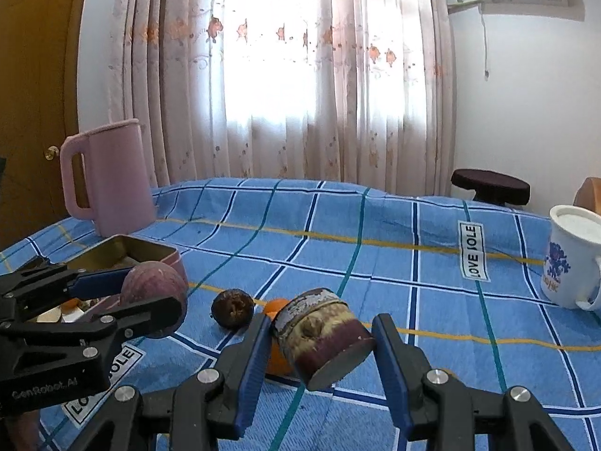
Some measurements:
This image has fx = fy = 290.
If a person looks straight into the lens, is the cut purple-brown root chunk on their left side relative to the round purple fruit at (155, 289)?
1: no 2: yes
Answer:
2
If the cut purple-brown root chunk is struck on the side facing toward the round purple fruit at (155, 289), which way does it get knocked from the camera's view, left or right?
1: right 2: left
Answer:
1
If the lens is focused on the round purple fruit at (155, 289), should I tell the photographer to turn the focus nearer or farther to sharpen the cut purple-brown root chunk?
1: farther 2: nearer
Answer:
2
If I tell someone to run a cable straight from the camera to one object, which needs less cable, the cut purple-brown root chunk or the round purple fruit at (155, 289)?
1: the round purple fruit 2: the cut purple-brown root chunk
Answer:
2
